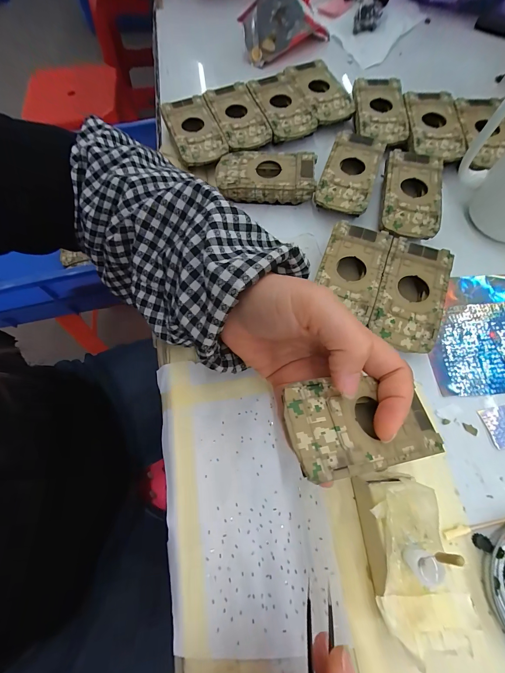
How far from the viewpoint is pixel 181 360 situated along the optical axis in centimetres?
23.1

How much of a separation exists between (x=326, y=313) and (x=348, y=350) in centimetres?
2.0

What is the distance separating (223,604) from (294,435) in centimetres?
13.2

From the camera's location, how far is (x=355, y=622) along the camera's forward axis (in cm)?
17.2

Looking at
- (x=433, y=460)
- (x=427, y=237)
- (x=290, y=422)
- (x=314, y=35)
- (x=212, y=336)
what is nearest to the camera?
(x=290, y=422)

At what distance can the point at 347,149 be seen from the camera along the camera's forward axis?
296mm

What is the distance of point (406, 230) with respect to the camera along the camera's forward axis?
26.4 cm

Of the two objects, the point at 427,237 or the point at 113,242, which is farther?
the point at 427,237

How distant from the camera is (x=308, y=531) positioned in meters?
0.19

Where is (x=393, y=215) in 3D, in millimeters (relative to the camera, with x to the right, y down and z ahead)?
(125, -108, 266)

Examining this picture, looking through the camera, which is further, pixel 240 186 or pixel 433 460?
pixel 240 186

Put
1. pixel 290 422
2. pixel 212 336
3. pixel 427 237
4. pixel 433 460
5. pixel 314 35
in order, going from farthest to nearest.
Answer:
pixel 314 35, pixel 427 237, pixel 433 460, pixel 212 336, pixel 290 422

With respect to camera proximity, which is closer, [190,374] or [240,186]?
[190,374]

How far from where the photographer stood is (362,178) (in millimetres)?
281

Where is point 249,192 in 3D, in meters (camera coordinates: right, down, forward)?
(-0.003, -0.139, 0.283)

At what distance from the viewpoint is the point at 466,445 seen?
0.700ft

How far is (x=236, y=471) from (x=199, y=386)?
0.224 ft

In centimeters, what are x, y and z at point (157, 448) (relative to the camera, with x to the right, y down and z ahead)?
(-13.5, 15.8, 39.8)

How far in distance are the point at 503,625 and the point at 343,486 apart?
0.11 meters

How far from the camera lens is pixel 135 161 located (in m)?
0.24

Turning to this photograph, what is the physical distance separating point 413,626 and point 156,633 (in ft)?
1.06

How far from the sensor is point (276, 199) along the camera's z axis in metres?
0.29

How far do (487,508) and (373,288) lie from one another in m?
0.17
